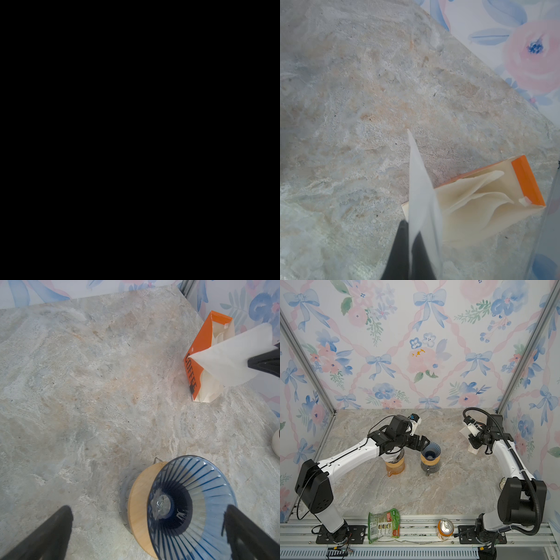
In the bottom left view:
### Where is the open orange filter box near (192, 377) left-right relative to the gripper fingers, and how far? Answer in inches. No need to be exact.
5 in right

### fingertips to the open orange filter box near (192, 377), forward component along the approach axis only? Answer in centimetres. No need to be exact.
roughly 34 cm

